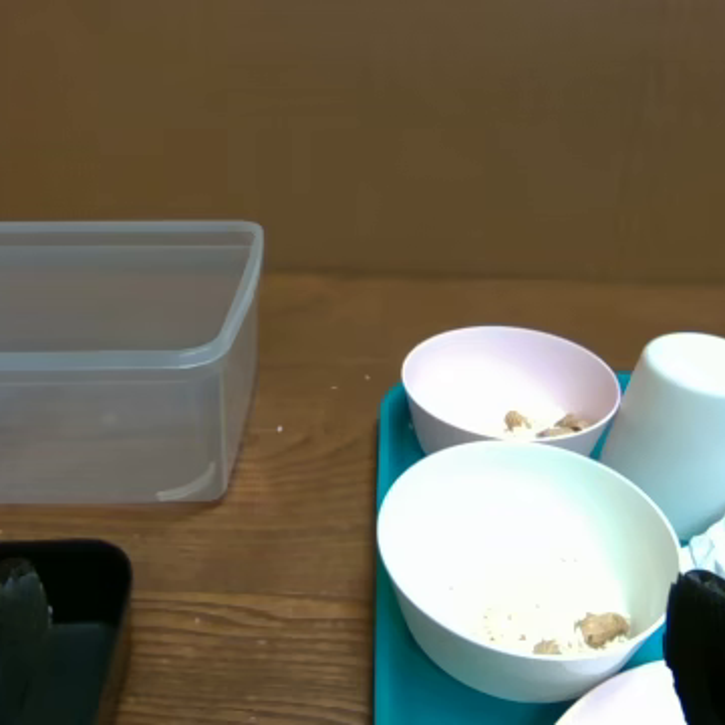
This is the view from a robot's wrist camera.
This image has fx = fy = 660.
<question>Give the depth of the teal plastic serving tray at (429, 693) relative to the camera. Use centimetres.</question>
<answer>25.3 cm</answer>
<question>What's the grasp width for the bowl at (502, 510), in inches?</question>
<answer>4.5 in</answer>
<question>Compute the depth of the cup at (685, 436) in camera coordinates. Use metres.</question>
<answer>0.302 m</answer>
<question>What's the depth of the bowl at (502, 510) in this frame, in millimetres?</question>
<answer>303 mm</answer>
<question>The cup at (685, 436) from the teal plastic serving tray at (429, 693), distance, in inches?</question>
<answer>6.4 in</answer>
